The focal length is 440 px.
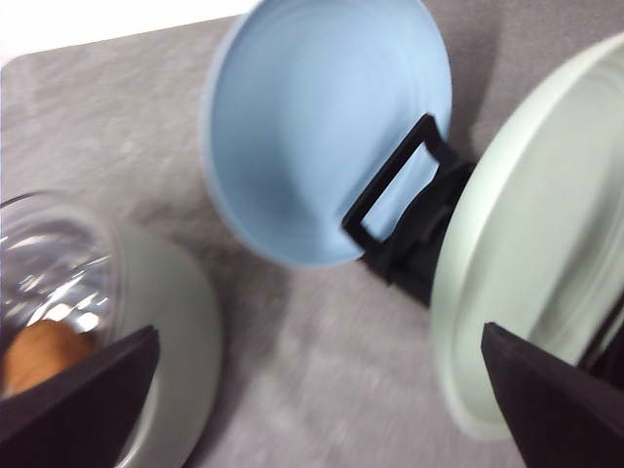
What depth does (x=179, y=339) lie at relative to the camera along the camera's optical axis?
1.026 ft

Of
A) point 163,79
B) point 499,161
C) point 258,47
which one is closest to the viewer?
point 499,161

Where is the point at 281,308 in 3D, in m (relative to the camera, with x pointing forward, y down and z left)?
(0.387, 0.067, 0.035)

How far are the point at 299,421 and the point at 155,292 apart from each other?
0.15m

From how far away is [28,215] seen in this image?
0.35 metres

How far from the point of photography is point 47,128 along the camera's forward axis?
660mm

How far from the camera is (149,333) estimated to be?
0.375 feet

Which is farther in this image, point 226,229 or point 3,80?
point 3,80

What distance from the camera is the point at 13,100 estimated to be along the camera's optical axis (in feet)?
2.43

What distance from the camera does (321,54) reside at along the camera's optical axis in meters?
0.30

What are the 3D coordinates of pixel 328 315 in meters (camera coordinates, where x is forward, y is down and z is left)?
(0.368, 0.069, -0.006)

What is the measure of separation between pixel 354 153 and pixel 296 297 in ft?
0.44

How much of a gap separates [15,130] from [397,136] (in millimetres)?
649

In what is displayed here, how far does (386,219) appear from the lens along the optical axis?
35.2 cm

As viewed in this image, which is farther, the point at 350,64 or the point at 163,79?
the point at 163,79

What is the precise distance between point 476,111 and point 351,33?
0.480ft

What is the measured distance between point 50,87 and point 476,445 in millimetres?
773

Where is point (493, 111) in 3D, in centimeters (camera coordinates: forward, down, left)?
(38.1, -10.4, -14.9)

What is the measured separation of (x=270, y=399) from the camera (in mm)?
358

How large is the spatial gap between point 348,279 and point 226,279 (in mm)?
124

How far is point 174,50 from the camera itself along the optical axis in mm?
613

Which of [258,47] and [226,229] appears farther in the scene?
[226,229]

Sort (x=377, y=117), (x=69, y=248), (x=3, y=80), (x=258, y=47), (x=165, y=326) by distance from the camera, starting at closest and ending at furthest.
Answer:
(x=258, y=47)
(x=165, y=326)
(x=377, y=117)
(x=69, y=248)
(x=3, y=80)
